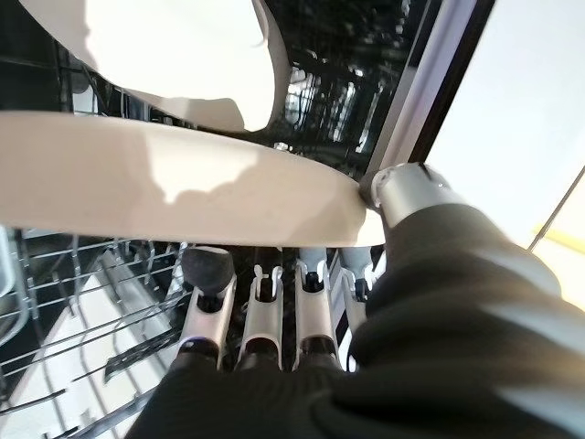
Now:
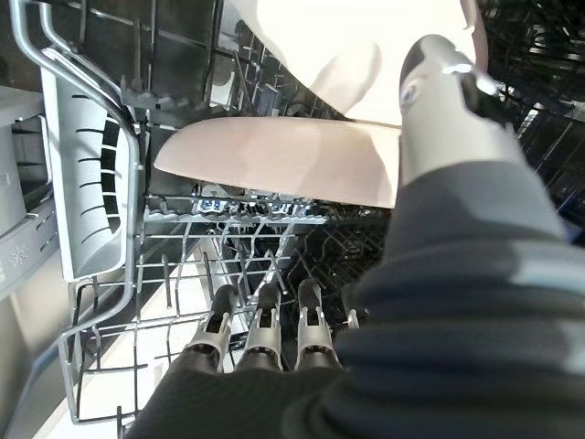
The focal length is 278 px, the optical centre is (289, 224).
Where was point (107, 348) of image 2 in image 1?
[15, 387]
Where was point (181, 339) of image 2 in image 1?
[97, 357]
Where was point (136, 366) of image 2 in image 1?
[53, 394]
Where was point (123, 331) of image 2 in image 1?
[30, 364]
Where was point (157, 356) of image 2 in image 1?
[75, 378]
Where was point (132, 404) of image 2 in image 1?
[62, 429]
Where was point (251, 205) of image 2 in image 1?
hidden
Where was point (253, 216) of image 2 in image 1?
hidden
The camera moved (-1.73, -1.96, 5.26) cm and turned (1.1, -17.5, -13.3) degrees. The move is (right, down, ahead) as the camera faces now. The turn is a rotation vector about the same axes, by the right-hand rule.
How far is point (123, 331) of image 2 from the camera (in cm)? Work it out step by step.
Same point in image 1: (30, 364)
Lens distortion: small
Without the rotation = (30, 364) rotated by (-1.1, 17.5, 13.3) degrees = (136, 299)
Parallax in y = 299 - 331 = -32 px
Pixels from centre = 299 - 224 = 75 px
Depth = (focal length * move down - pixels from centre * move ahead) / parallax = (278 * (-1.96) - 75 * 5.26) / (-32) = (-544.88 - 394.5) / (-32) = -939.38 / (-32) = 29.4 cm
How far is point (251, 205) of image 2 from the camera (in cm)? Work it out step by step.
Same point in image 1: hidden, so can't triangulate
Estimated depth ≈ 23.0 cm
